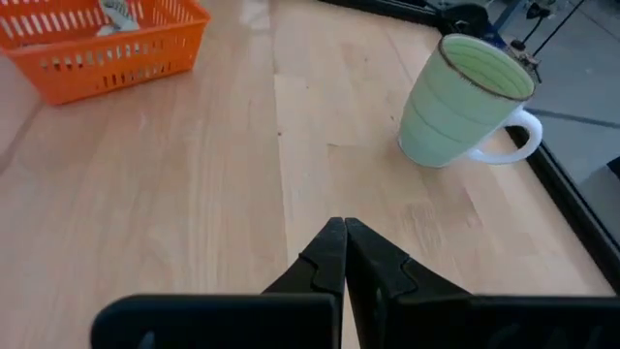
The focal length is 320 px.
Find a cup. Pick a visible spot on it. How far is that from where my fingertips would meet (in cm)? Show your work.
Where the fingertips would meet: pixel (342, 230), depth ≈ 10.9 cm
Cup: pixel (472, 91), depth ≈ 23.6 cm
Ahead = object depth − fingertip depth = 23.6 − 10.9 = 12.7 cm
Right of the fingertips ≈ 11.1 cm
Down from the fingertips ≈ -8.3 cm
Total distance = √(ahead² + right² + down²) = √(12.7² + 11.1² + (-8.3)²) = 18.8 cm
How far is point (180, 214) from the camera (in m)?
0.220
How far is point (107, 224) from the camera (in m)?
0.203
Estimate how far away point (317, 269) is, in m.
0.068
